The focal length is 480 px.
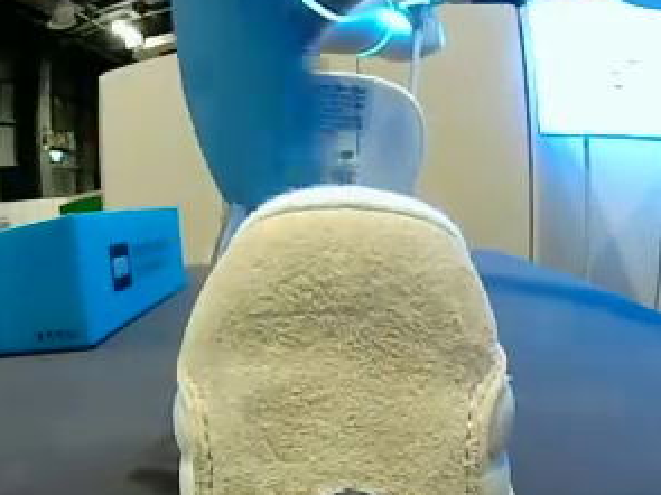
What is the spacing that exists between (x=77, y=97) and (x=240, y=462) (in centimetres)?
686.5

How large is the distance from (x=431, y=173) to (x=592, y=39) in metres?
1.020

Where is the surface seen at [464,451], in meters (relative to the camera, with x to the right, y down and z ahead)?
(0.022, 0.033, 0.071)

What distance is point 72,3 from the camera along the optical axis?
467.1 cm

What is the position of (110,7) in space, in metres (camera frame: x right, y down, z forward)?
(-2.775, -3.254, 5.109)

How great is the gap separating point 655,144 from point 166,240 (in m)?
2.465

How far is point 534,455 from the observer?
201mm

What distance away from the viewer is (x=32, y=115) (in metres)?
5.277

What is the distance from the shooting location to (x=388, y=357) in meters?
0.072

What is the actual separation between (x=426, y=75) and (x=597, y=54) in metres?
0.818

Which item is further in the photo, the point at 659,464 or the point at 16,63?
the point at 16,63

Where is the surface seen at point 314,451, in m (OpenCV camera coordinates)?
(-0.003, 0.032, 0.071)

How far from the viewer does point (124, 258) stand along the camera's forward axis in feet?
1.808

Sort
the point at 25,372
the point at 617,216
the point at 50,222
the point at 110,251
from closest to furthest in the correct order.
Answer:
1. the point at 25,372
2. the point at 50,222
3. the point at 110,251
4. the point at 617,216

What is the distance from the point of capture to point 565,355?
0.344m

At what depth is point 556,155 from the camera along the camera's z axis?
2.076 meters

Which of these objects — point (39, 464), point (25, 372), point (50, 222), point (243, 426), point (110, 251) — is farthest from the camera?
point (110, 251)

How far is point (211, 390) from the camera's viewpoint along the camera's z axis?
76 mm

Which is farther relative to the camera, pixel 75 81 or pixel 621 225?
pixel 75 81

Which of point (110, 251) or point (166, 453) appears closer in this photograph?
point (166, 453)

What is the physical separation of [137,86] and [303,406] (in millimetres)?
2968

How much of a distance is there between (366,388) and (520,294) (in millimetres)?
573

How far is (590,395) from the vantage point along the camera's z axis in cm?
26.4
